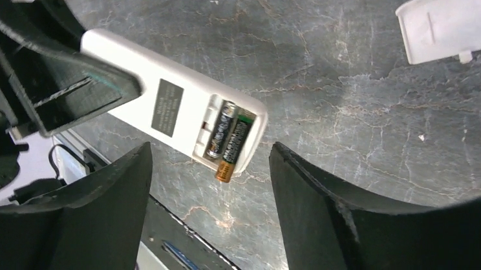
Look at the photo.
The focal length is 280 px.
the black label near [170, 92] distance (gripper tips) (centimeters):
4.5
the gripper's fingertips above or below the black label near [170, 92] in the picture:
below
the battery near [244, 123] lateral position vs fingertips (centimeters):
1.9 right
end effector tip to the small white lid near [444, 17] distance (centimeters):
13.9
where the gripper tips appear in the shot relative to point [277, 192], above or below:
above
